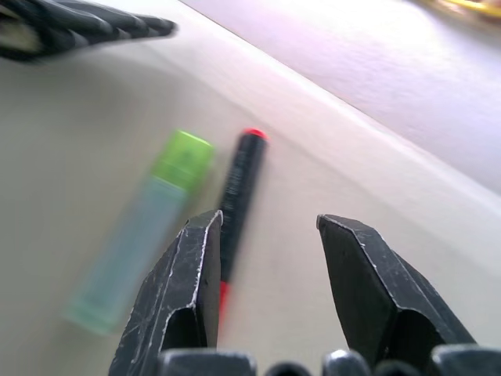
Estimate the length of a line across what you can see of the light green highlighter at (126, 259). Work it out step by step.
Actual span ≈ 11.5 cm
Opposite edges: (85, 327), (200, 139)
Span in pixels = √((200 - 85)² + (327 - 139)²) = 220 px
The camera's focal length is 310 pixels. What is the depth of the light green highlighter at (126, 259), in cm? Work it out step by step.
Distance from the camera = focal length · actual span / span in pixels = 310 · 11.5 / 220 = 16.2 cm
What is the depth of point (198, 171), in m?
0.180
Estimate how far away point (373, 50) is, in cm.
25.7
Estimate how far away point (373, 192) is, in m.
0.202
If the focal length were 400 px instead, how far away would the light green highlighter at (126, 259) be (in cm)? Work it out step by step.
Distance from the camera = focal length · actual span / span in pixels = 400 · 11.5 / 220 = 20.9 cm
